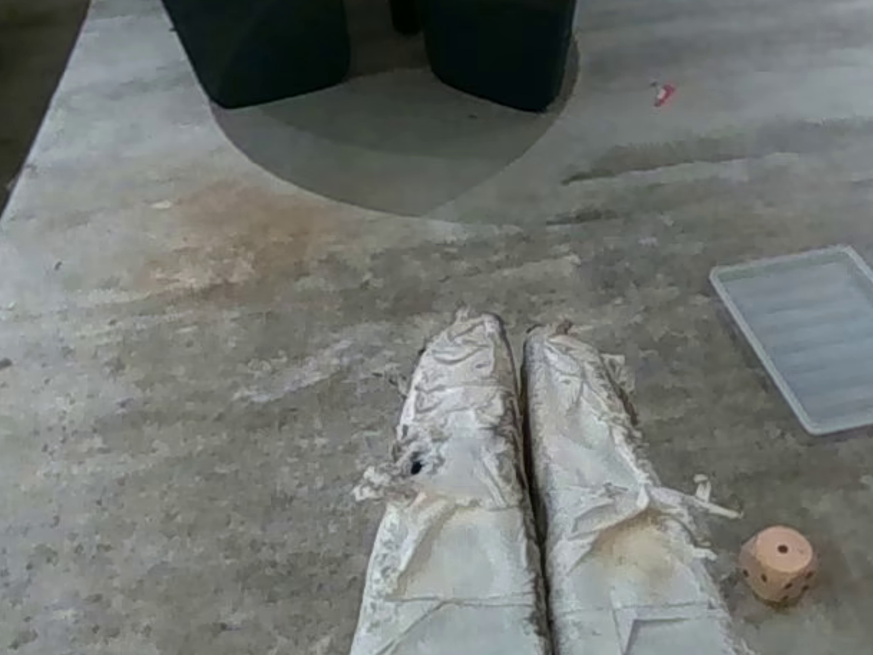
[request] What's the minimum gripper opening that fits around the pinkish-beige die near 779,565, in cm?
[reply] Probably around 6.4 cm.
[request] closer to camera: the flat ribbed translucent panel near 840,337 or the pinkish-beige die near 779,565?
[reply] The pinkish-beige die.
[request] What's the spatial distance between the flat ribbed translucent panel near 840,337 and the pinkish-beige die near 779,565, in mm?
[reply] It comes to 366 mm.
